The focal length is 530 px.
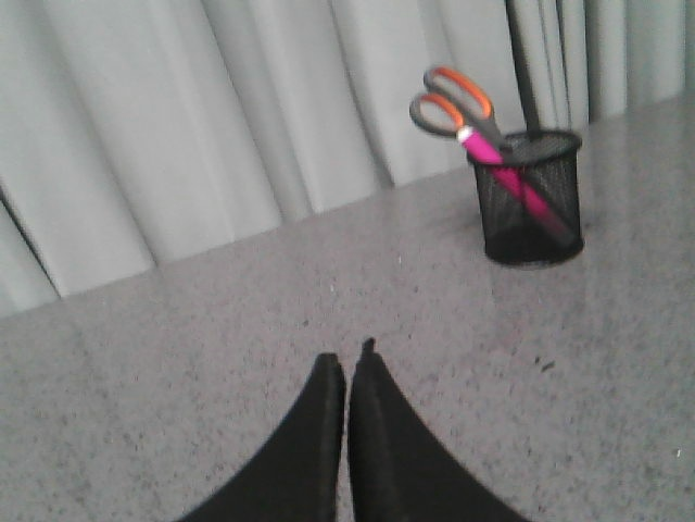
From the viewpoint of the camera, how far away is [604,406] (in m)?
0.295

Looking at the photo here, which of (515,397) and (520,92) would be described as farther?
(520,92)

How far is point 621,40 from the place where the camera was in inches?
29.89

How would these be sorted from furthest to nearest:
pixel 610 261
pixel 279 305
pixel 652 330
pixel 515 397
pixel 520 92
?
pixel 520 92 > pixel 279 305 > pixel 610 261 > pixel 652 330 > pixel 515 397

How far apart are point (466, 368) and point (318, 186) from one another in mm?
369

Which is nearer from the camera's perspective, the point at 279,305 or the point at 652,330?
the point at 652,330

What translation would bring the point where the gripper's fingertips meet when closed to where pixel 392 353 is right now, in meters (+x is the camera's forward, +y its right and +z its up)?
(0.261, 0.032, -0.048)

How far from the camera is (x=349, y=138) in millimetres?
660

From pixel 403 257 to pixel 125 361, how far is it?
0.860 feet

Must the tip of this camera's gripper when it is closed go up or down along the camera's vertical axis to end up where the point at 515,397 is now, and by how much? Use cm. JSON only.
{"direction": "down", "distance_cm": 5.9}

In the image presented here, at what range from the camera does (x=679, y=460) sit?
0.836ft

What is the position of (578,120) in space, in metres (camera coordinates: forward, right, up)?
(0.799, 0.340, 0.176)

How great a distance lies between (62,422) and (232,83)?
0.390m

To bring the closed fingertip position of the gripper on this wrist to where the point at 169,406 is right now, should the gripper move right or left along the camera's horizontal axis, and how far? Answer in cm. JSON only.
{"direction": "left", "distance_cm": 12.7}

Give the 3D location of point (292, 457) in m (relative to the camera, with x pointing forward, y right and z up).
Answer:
(0.074, -0.008, -0.030)

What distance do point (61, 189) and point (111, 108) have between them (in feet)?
0.336

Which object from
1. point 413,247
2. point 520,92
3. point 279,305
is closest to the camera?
point 279,305

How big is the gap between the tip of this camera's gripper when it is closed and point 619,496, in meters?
0.198

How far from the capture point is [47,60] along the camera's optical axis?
0.533m

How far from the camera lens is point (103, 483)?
0.329 m

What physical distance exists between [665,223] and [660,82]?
1.521ft

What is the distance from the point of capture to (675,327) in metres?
0.339

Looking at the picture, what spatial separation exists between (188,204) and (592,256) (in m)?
0.436

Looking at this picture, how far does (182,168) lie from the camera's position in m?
0.613

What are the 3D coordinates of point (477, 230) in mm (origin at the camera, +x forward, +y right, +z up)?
(532, 128, 9)

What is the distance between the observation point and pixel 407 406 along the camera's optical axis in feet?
0.294
